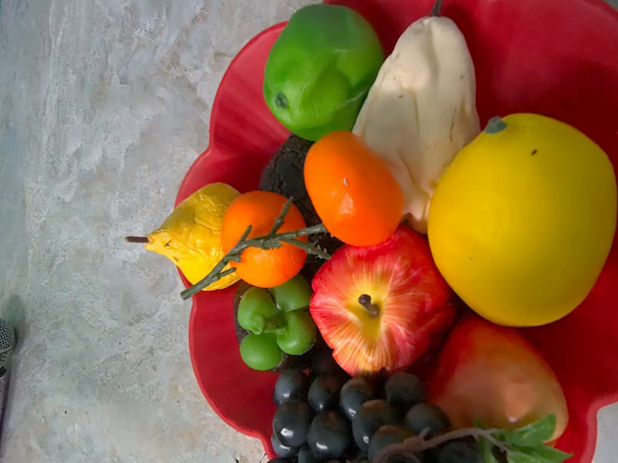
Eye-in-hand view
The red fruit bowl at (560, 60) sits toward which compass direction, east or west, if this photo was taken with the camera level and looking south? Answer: west
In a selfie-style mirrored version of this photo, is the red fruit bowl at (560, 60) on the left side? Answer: yes
